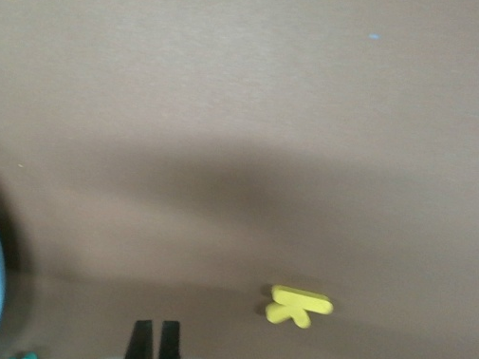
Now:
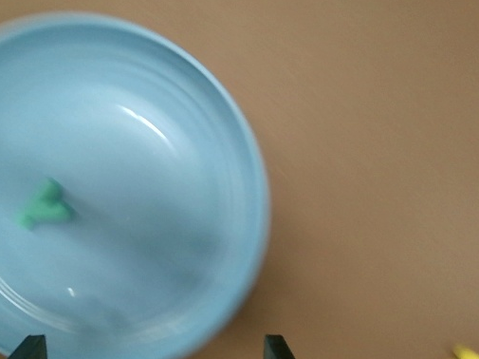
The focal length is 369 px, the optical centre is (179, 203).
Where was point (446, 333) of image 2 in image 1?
[250, 275]
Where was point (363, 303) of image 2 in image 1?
[153, 267]
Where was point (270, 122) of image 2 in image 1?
out of view
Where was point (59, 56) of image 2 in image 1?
out of view
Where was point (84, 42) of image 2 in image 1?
out of view
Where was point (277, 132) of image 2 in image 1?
out of view
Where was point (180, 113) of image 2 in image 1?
out of view
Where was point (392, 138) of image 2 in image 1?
[102, 99]
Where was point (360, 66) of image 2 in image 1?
[41, 42]
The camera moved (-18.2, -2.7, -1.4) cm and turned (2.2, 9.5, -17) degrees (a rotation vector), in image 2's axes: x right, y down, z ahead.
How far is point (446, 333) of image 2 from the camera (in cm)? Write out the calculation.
Same point in image 1: (250, 275)
Lens distortion: small
Without the rotation = (250, 275) rotated by (-2.2, -9.5, 17) degrees = (163, 297)
Disparity in x = 163 - 446 = -283 px
Pixels from centre = 163 - 179 = -16 px
Depth = (focal length * move right - pixels from centre * move ahead) / disparity = (369 * (-18.2) - (-16) * (-1.4)) / (-283) = (-6715.8 - 22.4) / (-283) = -6738.2 / (-283) = 23.8 cm
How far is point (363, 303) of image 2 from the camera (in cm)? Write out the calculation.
Same point in image 1: (153, 267)
Lens distortion: small
Without the rotation = (153, 267) rotated by (-2.2, -9.5, 17) degrees = (70, 264)
Disparity in x = 70 - 363 = -293 px
Pixels from centre = 70 - 179 = -109 px
Depth = (focal length * move right - pixels from centre * move ahead) / disparity = (369 * (-18.2) - (-109) * (-1.4)) / (-293) = (-6715.8 - 152.6) / (-293) = -6868.4 / (-293) = 23.4 cm
